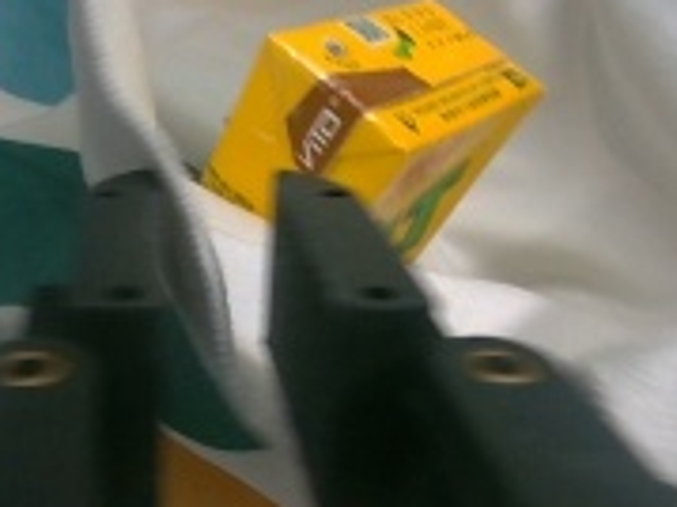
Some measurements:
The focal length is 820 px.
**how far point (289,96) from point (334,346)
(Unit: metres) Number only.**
0.102

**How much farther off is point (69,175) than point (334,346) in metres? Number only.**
0.082

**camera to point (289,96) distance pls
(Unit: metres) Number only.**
0.177

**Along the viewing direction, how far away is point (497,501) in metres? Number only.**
0.066

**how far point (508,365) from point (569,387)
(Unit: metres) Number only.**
0.006

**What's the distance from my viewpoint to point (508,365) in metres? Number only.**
0.082

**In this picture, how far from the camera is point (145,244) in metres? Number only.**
0.093

